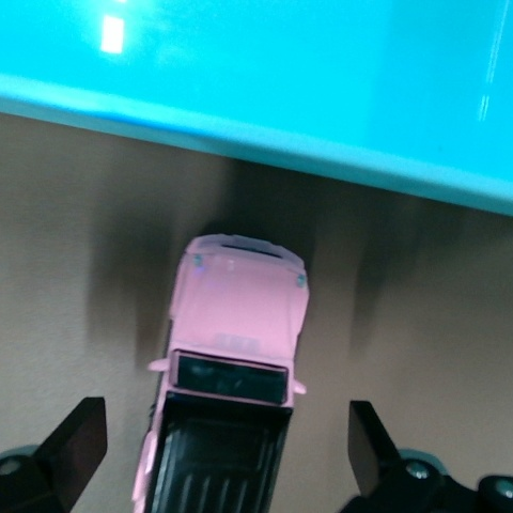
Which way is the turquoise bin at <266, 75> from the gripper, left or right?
Right!
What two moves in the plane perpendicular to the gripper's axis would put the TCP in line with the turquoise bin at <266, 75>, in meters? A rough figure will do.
Move the gripper 0.01 meters to the right and 0.14 meters up.
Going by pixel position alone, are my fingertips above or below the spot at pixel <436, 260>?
The fingertips appear below the spot at pixel <436, 260> in the camera image.
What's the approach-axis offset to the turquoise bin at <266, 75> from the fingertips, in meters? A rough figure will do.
Approx. 0.03 meters.
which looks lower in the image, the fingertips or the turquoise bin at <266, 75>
In the image, the fingertips appear lower than the turquoise bin at <266, 75>.
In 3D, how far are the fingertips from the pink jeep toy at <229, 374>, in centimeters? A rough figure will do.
I estimate 3 centimeters.
